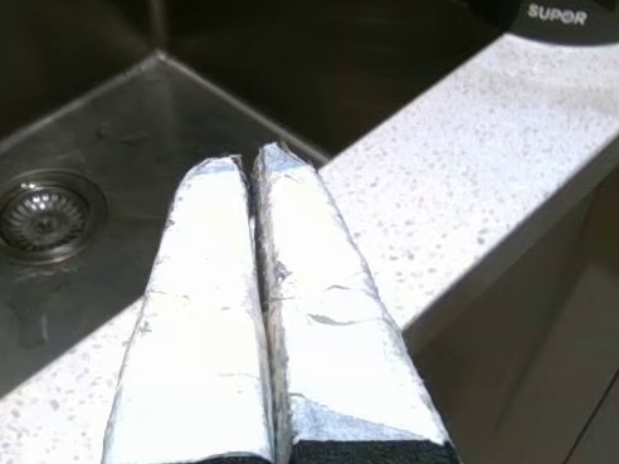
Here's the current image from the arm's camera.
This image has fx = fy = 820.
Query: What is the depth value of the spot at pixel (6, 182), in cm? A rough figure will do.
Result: about 74 centimetres
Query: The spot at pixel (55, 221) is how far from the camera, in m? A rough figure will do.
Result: about 0.72 metres
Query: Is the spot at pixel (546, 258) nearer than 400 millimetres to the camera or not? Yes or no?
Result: no
